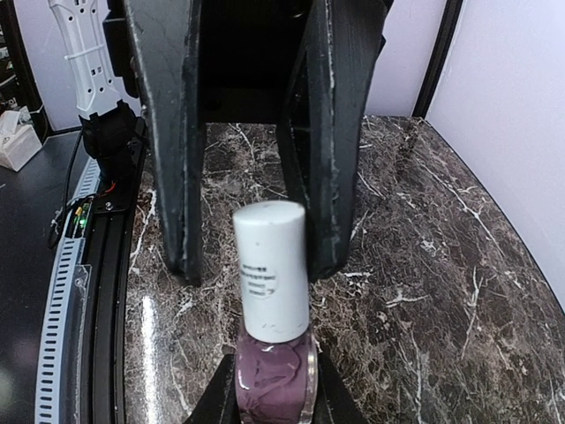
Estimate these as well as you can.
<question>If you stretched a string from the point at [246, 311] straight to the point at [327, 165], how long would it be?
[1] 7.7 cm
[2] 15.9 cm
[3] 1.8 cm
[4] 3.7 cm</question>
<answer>4</answer>
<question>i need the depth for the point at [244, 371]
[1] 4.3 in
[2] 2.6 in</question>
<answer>2</answer>
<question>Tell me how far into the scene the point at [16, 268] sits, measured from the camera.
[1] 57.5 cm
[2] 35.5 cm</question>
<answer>2</answer>
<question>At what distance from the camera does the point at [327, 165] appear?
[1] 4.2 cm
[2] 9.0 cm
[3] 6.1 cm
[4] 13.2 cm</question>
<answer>3</answer>
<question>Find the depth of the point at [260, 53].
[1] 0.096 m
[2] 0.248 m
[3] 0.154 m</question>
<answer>1</answer>
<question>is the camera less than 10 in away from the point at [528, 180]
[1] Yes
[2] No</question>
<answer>2</answer>
